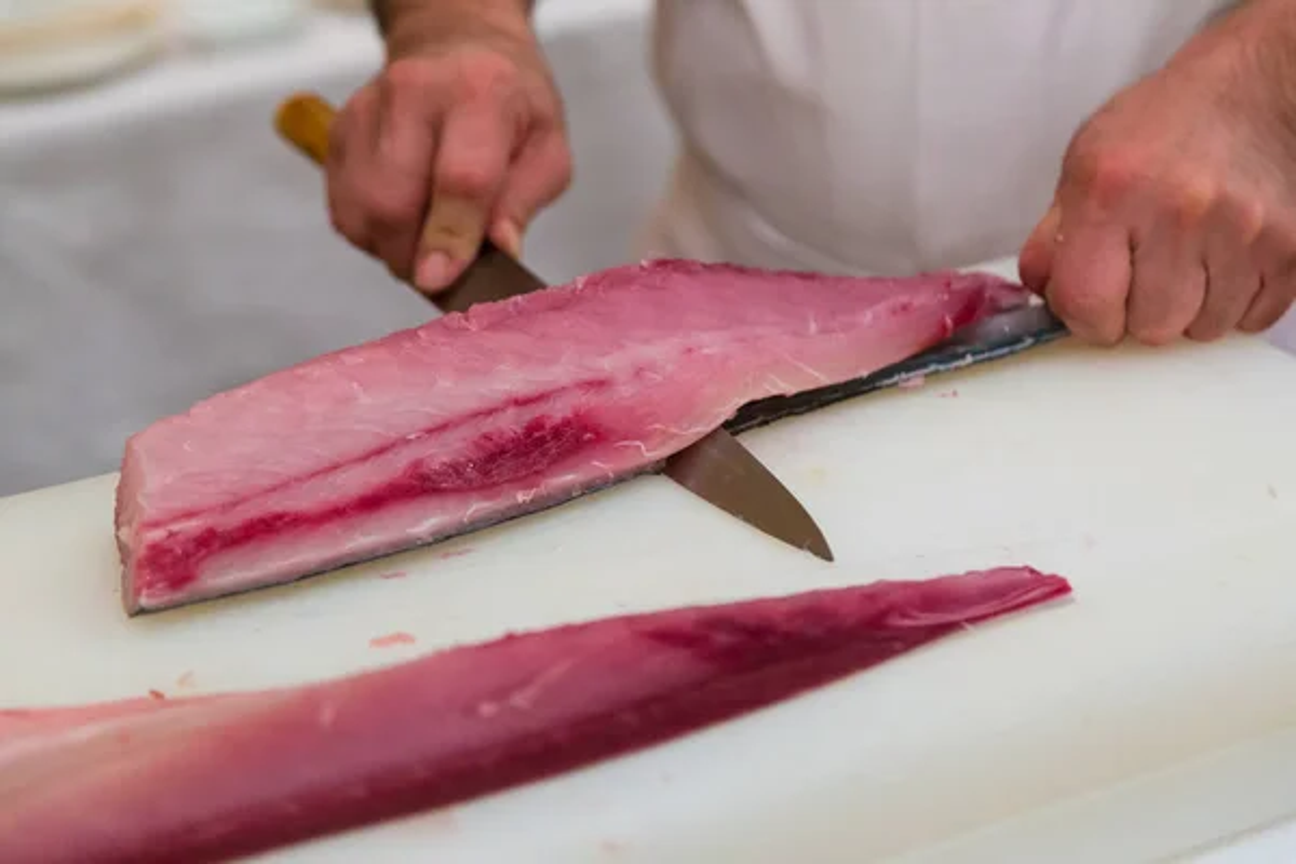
How far is the spot at (662, 461) located from the second fish fillet @ (493, 417)? Answer: approx. 7 cm
How far is the spot at (320, 564) located from the spot at (1251, 705)? Answer: approx. 35 cm
How far is the second fish fillet @ (493, 417) from where the picture was taken? Answer: approx. 75 cm
Depth estimate for the spot at (1195, 592), please. Answer: approx. 72 cm
The spot at (1251, 705) closer than 40 cm to the lens? Answer: no
If I'm looking through this camera, how far away is the spot at (662, 461)? Answer: approx. 77 cm
